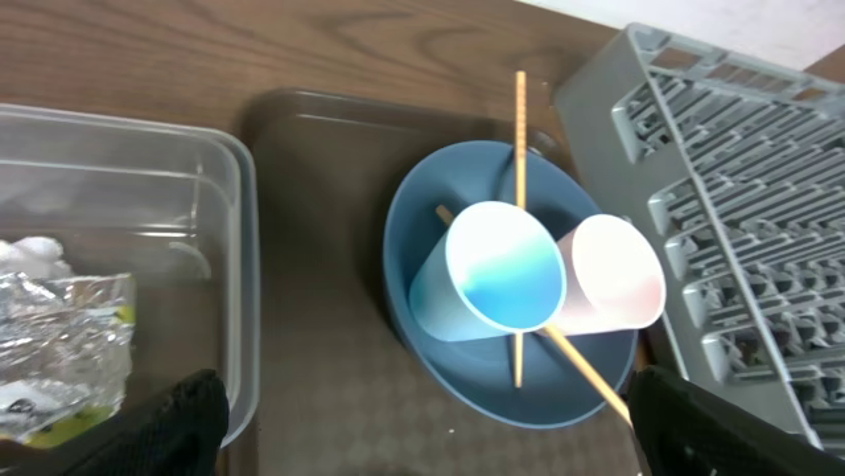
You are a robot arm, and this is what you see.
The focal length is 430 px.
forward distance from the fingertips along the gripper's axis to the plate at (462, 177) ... 25.1cm
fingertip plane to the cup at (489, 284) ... 18.2cm
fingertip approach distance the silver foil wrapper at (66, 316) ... 8.6cm
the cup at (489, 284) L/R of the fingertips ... Right
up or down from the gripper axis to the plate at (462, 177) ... Down
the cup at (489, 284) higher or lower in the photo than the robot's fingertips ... Higher
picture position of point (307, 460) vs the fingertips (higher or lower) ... Lower
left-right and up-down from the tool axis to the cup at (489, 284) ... Right 4.4cm, down 8.8cm
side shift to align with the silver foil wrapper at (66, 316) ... Left 16.2cm
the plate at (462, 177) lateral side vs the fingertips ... Right
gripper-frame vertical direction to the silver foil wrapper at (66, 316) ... Down
